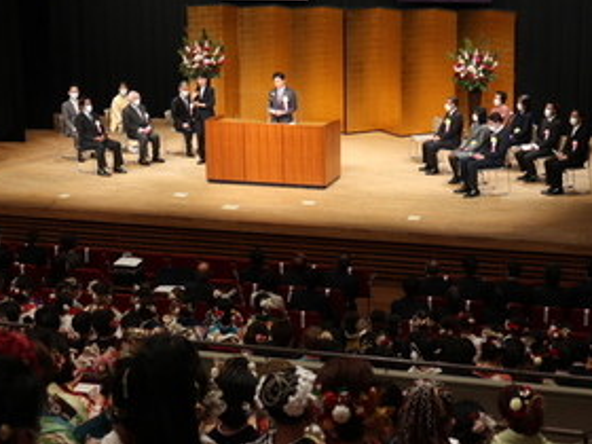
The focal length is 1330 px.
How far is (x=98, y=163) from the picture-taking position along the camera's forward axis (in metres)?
15.8

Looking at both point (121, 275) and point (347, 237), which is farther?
point (347, 237)

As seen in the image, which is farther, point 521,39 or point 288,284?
point 521,39

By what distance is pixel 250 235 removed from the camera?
1326cm

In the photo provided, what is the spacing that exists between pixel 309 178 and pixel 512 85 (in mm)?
4048

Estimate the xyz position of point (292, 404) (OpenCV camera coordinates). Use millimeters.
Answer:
(-9, 521, 3783)

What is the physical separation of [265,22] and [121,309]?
10.0 meters

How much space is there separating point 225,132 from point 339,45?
3.74 m

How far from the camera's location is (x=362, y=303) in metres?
12.2

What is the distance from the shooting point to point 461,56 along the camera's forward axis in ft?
53.4

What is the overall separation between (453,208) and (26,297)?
19.6 feet

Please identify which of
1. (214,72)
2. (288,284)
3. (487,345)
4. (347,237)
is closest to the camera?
(487,345)

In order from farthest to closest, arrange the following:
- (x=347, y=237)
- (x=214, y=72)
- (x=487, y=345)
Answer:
1. (x=214, y=72)
2. (x=347, y=237)
3. (x=487, y=345)

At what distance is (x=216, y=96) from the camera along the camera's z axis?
61.2 ft

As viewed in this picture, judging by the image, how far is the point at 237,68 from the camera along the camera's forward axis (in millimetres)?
18685

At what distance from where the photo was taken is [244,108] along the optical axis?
1866 centimetres

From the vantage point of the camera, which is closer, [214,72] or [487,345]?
[487,345]

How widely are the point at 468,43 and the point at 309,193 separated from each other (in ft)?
11.0

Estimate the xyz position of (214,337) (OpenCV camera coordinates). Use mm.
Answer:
(-487, 690, 7945)

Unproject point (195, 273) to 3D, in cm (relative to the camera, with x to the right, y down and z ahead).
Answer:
(-78, 40, 1035)

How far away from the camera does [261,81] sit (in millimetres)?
18514

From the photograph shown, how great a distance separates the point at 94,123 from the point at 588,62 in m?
6.38

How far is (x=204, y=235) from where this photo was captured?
1342 centimetres
